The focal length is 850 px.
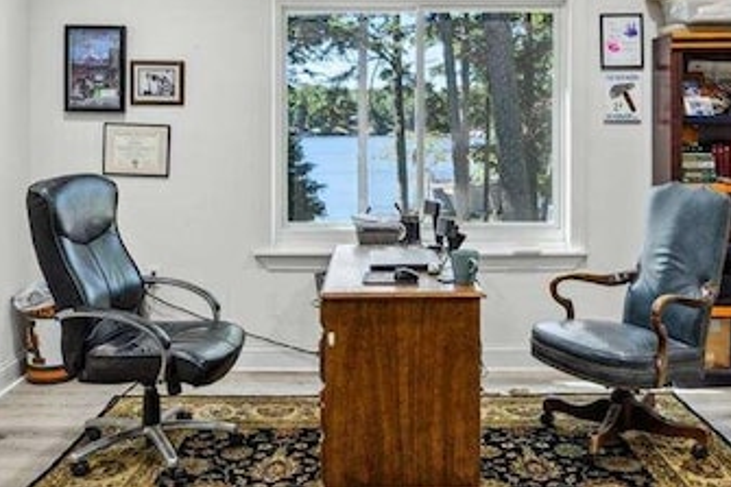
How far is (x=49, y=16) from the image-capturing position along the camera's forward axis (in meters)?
4.40

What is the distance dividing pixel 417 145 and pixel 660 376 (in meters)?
1.93

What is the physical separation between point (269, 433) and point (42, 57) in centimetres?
237

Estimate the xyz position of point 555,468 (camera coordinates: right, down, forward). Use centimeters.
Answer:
(72, 86, 337)

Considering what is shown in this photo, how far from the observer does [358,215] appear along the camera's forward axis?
465 cm

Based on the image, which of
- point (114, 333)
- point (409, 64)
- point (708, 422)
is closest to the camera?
point (114, 333)

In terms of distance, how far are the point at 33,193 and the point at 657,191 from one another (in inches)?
106

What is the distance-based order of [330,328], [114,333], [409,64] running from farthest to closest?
[409,64], [114,333], [330,328]

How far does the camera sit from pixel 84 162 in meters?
4.50

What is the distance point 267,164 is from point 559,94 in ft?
5.50

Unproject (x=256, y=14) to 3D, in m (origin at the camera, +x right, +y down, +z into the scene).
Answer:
(-0.59, -1.25, 4.49)

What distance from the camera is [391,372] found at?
280 centimetres

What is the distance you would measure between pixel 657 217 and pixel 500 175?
113 centimetres

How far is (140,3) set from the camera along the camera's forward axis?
4.43 meters

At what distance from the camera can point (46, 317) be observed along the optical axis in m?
4.27

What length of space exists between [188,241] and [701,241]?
8.36 feet

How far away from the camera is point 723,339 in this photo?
4510mm

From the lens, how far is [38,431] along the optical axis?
3672 millimetres

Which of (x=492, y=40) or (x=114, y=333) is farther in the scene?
(x=492, y=40)

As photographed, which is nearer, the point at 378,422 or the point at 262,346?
the point at 378,422

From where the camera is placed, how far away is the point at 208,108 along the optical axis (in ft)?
14.8

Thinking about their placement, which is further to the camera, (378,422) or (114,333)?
(114,333)

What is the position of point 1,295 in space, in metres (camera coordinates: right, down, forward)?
(-1.83, 0.26, 4.16)
